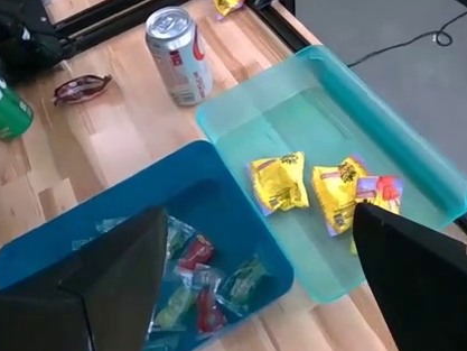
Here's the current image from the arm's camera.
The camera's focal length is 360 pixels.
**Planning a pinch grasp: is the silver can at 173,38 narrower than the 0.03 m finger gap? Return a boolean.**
false

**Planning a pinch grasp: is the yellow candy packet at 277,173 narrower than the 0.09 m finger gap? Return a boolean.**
true

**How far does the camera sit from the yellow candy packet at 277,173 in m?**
Estimated at 0.426 m.

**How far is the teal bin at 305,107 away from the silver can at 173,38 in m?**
I'd say 0.194 m.

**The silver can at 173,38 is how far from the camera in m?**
Estimated at 0.415 m.

